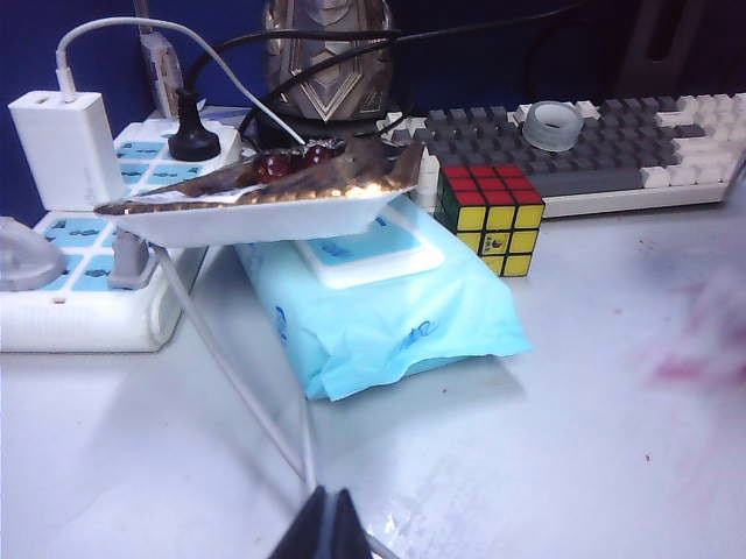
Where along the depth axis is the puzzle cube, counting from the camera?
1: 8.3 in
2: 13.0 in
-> 2: 13.0 in
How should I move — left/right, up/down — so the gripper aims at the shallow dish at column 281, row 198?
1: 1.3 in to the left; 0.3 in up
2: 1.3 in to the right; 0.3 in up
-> 1: 1.3 in to the left; 0.3 in up
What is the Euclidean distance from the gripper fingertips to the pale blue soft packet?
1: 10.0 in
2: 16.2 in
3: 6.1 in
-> 3: 6.1 in
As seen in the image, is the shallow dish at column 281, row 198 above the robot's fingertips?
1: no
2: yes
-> 2: yes
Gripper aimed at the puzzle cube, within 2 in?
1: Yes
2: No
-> 2: No
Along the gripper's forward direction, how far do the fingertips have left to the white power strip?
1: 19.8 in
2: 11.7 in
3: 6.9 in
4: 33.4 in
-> 3: 6.9 in
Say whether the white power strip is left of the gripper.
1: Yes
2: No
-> 1: Yes
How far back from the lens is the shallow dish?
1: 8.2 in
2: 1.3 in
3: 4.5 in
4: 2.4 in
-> 1: 8.2 in
